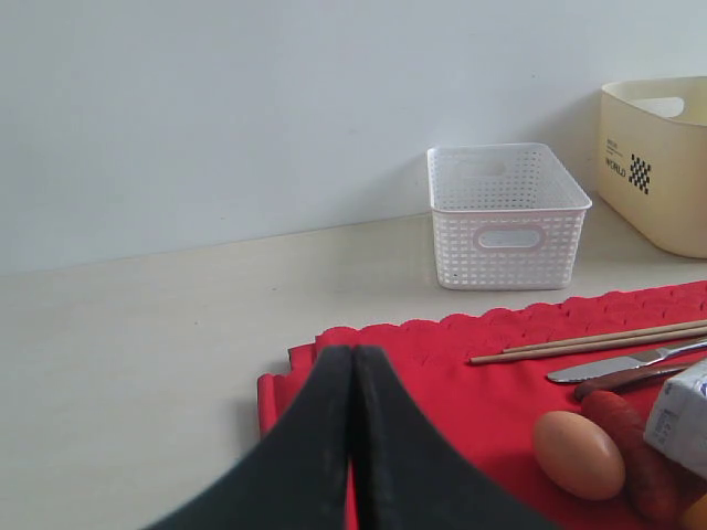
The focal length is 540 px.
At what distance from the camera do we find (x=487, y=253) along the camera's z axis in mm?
526

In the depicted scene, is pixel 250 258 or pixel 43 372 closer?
pixel 43 372

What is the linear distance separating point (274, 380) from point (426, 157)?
37.5cm

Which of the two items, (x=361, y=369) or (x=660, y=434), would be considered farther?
(x=660, y=434)

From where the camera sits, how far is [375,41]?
0.653m

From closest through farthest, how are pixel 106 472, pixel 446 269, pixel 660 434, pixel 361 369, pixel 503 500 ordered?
pixel 503 500 → pixel 361 369 → pixel 660 434 → pixel 106 472 → pixel 446 269

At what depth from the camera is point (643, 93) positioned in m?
0.770

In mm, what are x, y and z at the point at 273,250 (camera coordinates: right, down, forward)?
(-99, 12, 689)

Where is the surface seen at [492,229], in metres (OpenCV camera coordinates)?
(0.132, -0.011, 0.511)

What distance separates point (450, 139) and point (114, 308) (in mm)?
464

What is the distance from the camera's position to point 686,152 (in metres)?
0.586

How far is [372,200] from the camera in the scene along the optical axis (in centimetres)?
74.5

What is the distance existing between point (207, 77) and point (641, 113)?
1.694 feet

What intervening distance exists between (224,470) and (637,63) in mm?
734

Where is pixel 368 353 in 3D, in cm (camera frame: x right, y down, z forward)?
(0.3, 2.3, 11.0)

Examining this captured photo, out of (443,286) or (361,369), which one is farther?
(443,286)

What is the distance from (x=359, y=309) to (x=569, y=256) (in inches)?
8.24

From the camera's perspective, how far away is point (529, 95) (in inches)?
29.00

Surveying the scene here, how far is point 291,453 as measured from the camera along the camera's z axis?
7.5cm

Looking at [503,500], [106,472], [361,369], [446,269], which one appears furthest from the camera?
[446,269]

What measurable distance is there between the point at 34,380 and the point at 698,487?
0.506m

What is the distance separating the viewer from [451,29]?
2.201ft

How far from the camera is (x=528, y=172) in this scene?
2.371 feet
